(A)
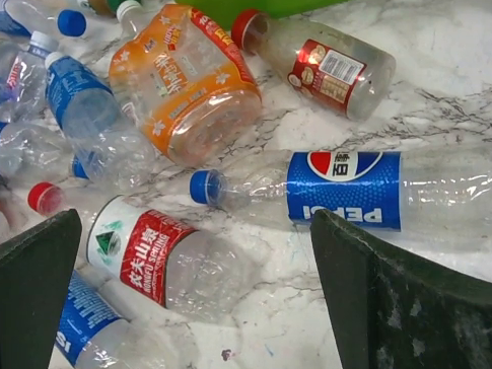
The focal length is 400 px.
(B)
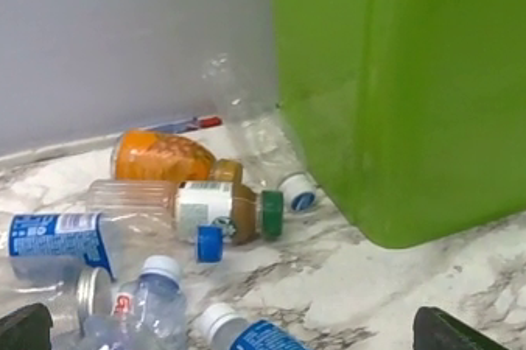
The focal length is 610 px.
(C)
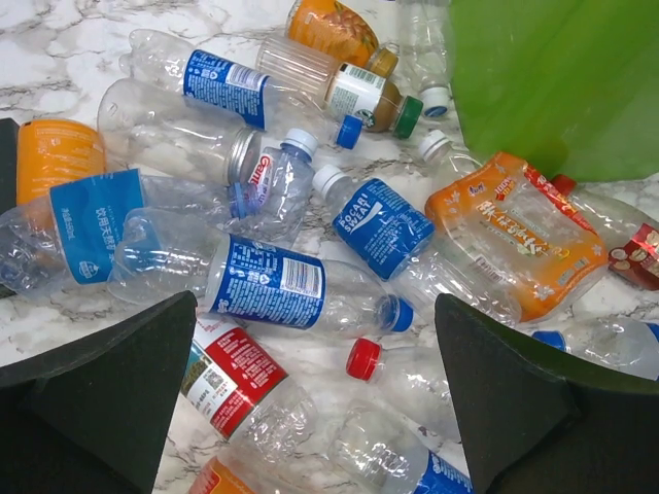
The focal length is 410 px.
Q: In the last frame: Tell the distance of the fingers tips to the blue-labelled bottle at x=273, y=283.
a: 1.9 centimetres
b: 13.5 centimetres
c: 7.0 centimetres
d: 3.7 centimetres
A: b
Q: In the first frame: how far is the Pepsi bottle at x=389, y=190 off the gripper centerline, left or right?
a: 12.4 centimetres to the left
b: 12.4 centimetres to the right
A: b
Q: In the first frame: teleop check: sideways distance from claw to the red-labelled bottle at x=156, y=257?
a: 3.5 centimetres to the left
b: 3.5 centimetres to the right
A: a
